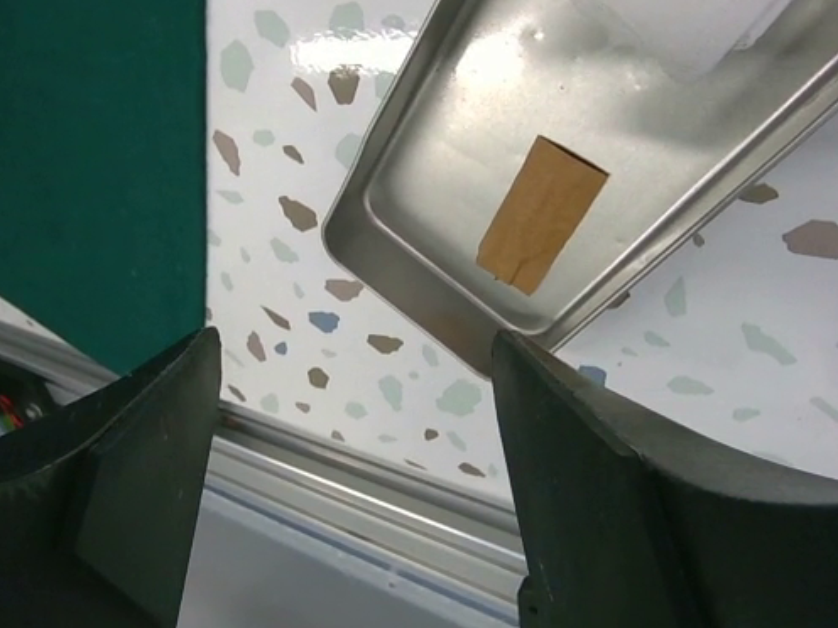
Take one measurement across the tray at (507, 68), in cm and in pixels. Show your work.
True size ≈ 9.9 cm
Edges: (438, 3), (761, 173)
Size in the image = sqrt((761 - 438)^2 + (173 - 3)^2) = 365 px
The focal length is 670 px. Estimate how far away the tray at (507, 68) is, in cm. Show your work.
Depth = focal length * true size / size in the image = 670 * 9.9 / 365 = 18.2 cm
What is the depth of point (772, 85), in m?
0.16
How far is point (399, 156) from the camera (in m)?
0.24
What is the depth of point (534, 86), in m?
0.20
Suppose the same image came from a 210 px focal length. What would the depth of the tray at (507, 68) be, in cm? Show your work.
Depth = focal length * true size / size in the image = 210 * 9.9 / 365 = 5.7 cm
